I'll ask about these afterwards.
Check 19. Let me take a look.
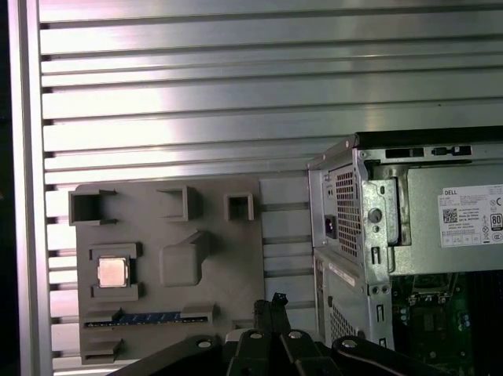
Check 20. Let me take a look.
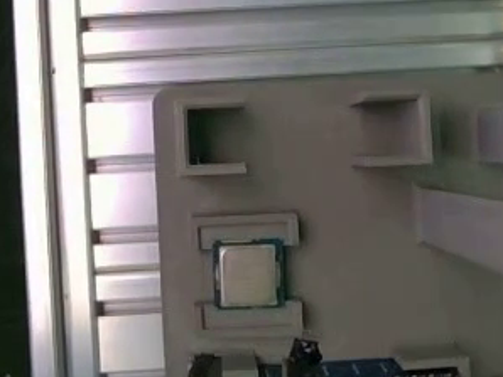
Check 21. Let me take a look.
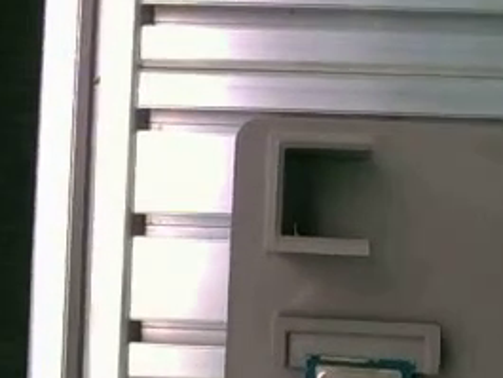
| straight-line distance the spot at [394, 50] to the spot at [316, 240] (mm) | 90 |
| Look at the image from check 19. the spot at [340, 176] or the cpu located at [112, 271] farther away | cpu located at [112, 271] |
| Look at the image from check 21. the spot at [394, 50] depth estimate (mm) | 284 |
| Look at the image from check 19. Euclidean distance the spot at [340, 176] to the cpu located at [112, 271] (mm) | 271 |
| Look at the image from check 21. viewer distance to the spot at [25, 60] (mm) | 1171 |
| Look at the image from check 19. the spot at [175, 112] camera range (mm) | 380 |
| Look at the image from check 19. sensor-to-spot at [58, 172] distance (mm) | 377 |
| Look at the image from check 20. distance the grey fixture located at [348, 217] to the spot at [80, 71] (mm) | 171 |
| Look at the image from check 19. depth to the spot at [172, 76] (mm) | 382 |
